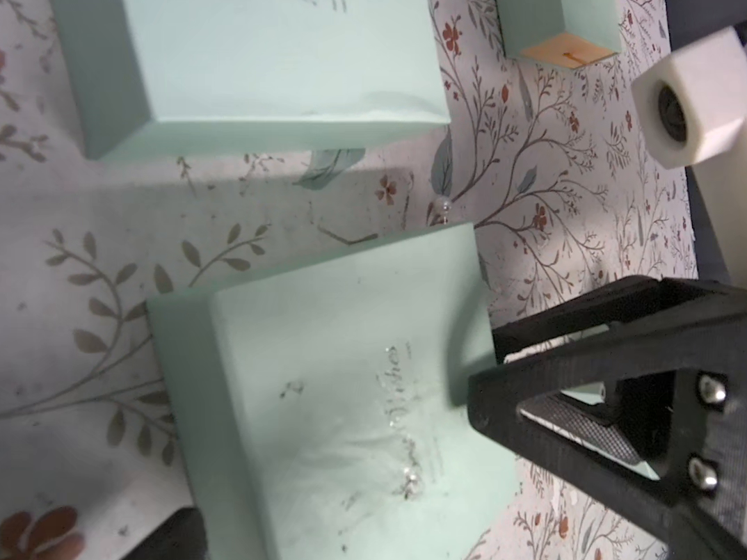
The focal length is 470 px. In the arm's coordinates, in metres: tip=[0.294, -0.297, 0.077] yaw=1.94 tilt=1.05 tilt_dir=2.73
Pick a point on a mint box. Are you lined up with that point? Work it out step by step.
Mint box: pixel (320, 361)
Spot straight below the gripper: (349, 506)
Offset right in the image: about -0.011 m
Offset up in the image: about 0.032 m
Image right, in the arm's axes = (cos(yaw), sin(yaw)) = (cos(1.94), sin(1.94)) = (-0.361, 0.933)
Image up, in the arm's axes = (-sin(yaw), cos(yaw)) = (-0.933, -0.361)
Move = offset right * image right + offset up * image up = -0.011 * (-0.361, 0.933) + 0.032 * (-0.933, -0.361) = (-0.026, -0.022) m
New position = tip + move = (0.294, -0.297) + (-0.026, -0.022) = (0.268, -0.319) m
Length of the move = sqrt((-0.026)^2 + (-0.022)^2) = 0.034 m
Lined up (within 0.02 m)? 0.034 >= 0.02, so no
